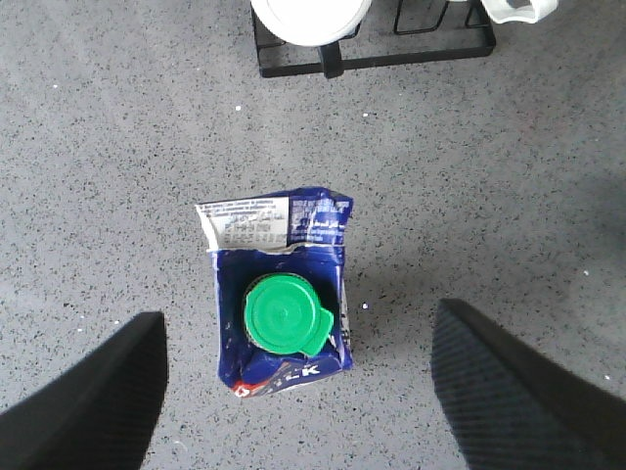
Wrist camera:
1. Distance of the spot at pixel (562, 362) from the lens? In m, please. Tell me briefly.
Approximately 0.379 m.
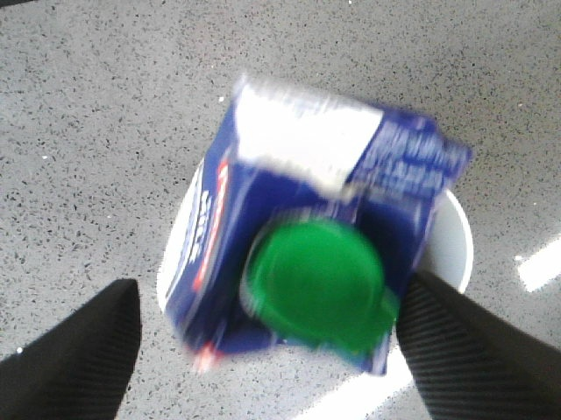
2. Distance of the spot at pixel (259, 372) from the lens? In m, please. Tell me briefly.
Approximately 0.297 m.
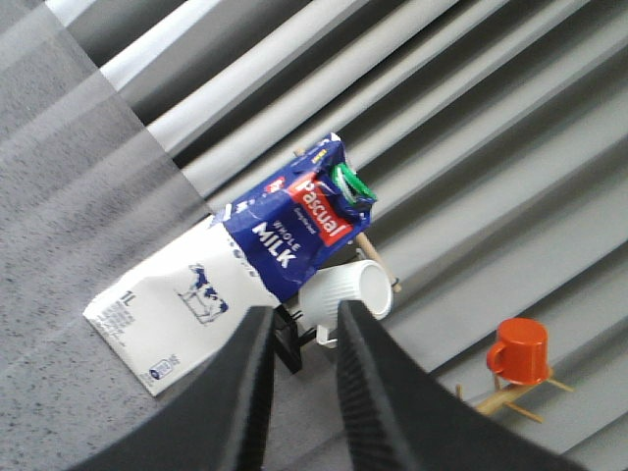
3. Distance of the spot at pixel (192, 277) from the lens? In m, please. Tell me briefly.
Approximately 0.307 m.
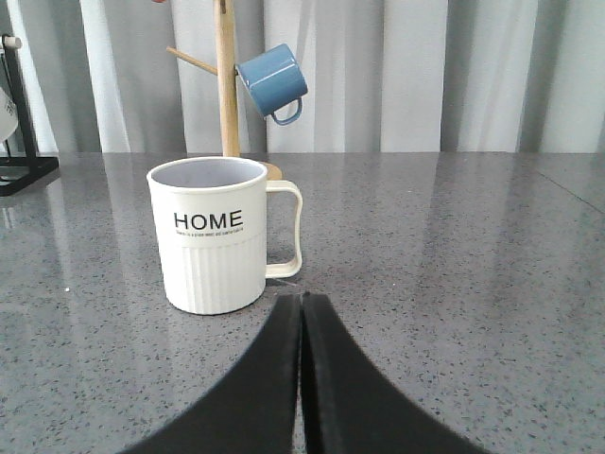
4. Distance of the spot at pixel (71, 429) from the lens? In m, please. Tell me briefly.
Approximately 0.234 m.
